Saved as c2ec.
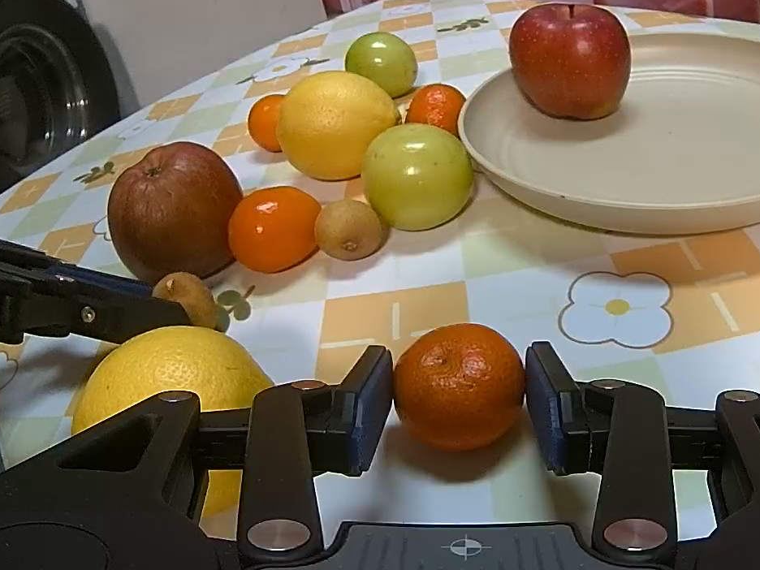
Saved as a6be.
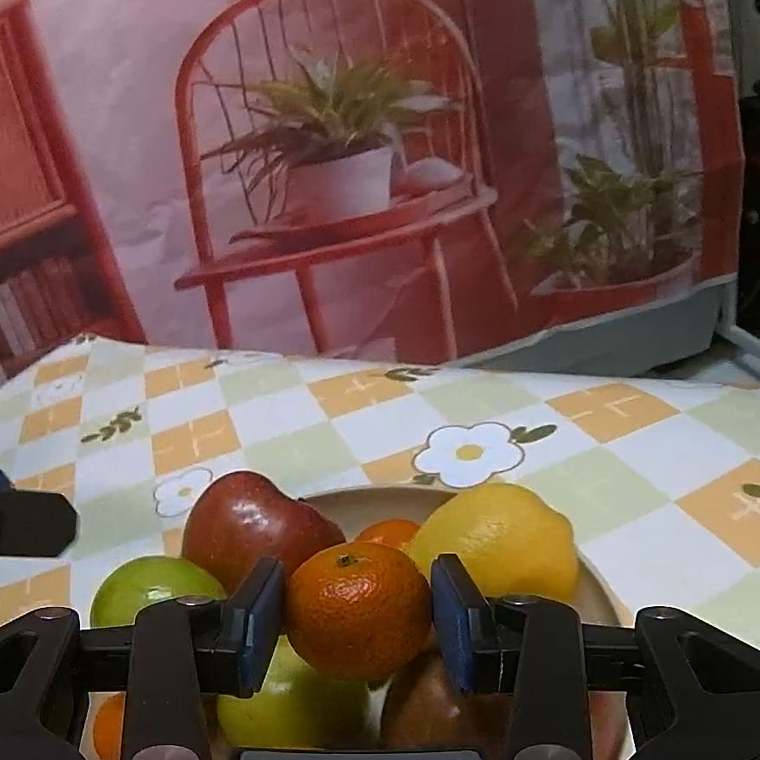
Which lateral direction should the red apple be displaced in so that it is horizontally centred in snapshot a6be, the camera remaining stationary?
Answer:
right
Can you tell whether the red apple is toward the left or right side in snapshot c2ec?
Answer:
right
